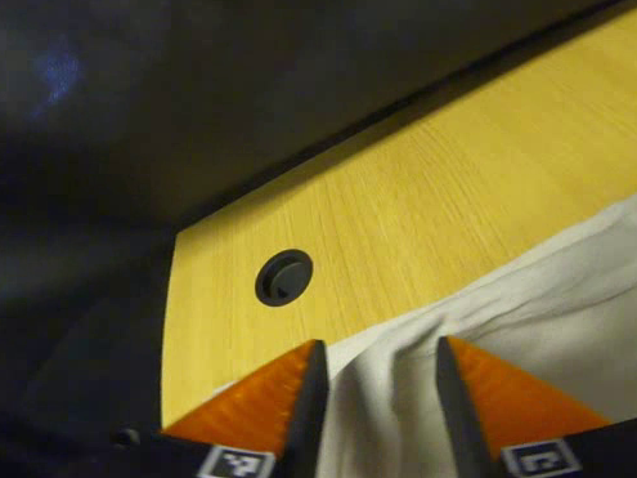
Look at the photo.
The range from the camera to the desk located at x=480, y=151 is 29.3 cm.
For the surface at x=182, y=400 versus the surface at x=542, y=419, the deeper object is the surface at x=182, y=400.
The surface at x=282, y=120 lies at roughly 33.2 cm from the camera.
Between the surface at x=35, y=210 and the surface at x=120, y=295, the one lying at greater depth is the surface at x=120, y=295.
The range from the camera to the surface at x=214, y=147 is 33.9 cm.
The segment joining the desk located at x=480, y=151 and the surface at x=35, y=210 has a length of 41.0 cm.
